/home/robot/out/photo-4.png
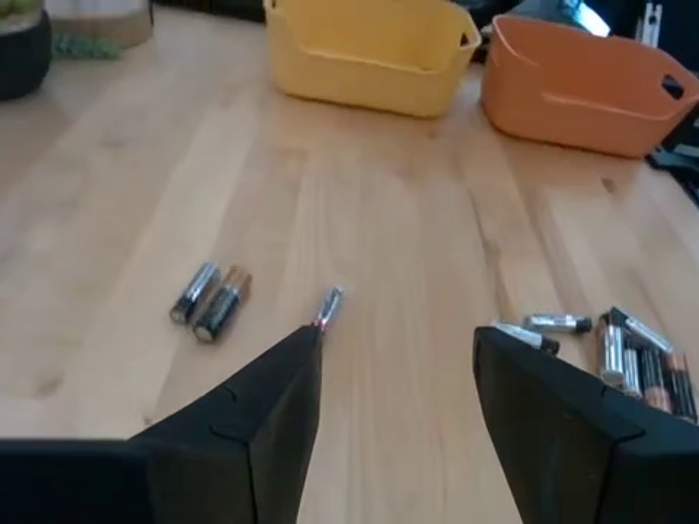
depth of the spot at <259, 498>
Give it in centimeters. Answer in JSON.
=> {"value_cm": 6.2}
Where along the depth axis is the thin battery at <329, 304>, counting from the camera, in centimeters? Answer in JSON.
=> {"value_cm": 28.8}
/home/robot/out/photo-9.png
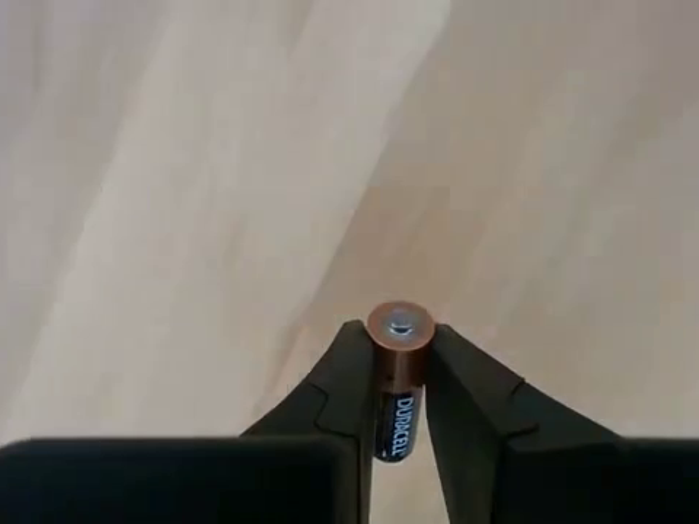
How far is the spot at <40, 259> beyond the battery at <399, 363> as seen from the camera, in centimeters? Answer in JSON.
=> {"value_cm": 9.4}
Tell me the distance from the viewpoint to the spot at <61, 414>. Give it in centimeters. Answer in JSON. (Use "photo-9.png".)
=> {"value_cm": 19.1}
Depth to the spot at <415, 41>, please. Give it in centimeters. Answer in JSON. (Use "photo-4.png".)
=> {"value_cm": 54.0}
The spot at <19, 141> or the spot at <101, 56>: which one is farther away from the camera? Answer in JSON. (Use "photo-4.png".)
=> {"value": "spot at <101, 56>"}
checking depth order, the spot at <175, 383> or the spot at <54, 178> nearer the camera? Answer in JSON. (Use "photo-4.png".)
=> {"value": "spot at <175, 383>"}
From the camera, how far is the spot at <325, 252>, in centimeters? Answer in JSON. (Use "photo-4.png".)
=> {"value_cm": 32.4}
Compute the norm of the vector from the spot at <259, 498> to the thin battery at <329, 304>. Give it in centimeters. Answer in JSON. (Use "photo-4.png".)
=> {"value_cm": 22.6}
